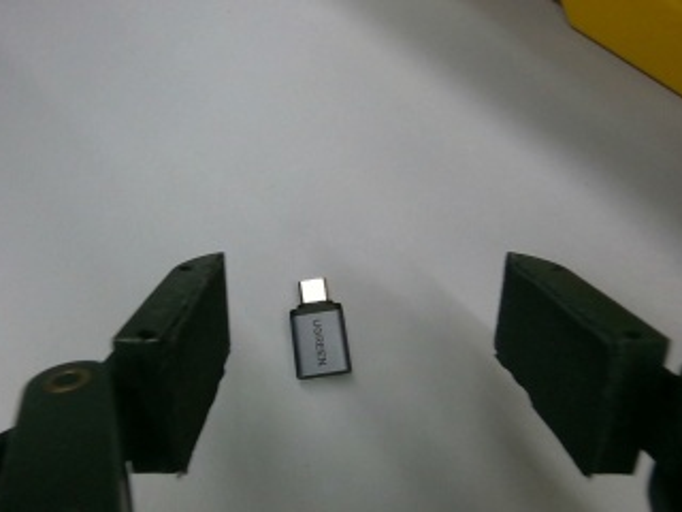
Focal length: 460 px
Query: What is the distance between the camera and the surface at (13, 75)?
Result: About 0.164 m from the camera.
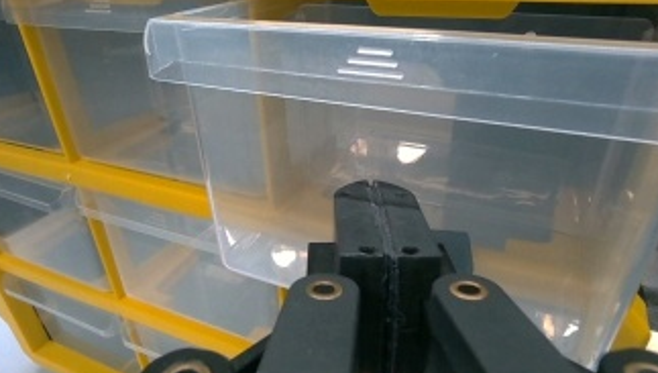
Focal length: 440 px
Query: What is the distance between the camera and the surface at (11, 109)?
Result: About 0.236 m from the camera.
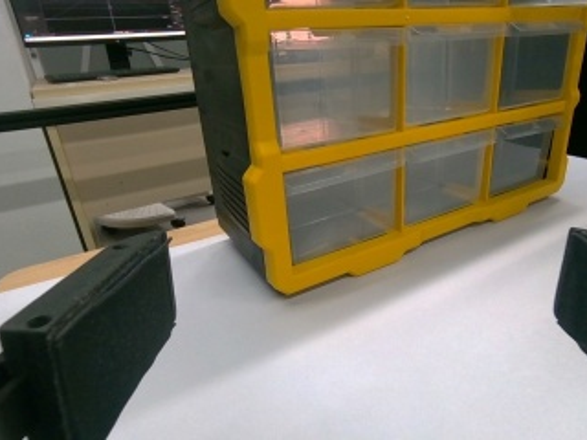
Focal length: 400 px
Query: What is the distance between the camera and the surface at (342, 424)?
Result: About 0.220 m from the camera.
